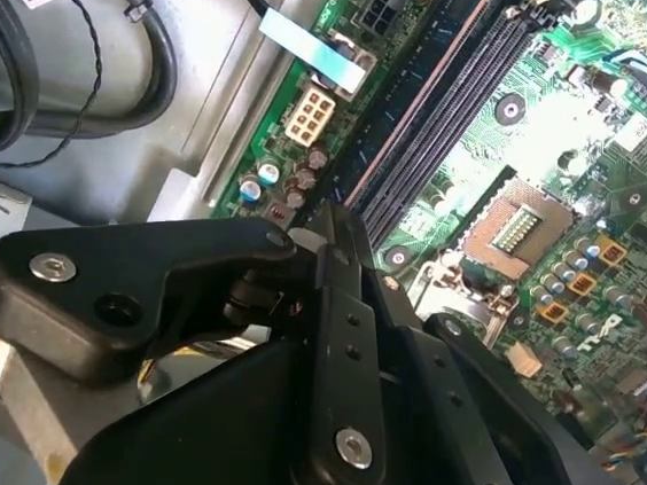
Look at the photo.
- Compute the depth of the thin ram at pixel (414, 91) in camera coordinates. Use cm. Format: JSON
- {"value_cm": 14.9}
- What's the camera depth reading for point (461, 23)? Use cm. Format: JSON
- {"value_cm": 14.0}
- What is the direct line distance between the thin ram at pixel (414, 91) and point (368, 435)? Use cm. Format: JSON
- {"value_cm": 11.6}
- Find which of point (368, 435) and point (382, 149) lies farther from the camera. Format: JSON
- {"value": "point (382, 149)"}
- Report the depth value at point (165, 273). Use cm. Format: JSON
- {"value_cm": 8.0}
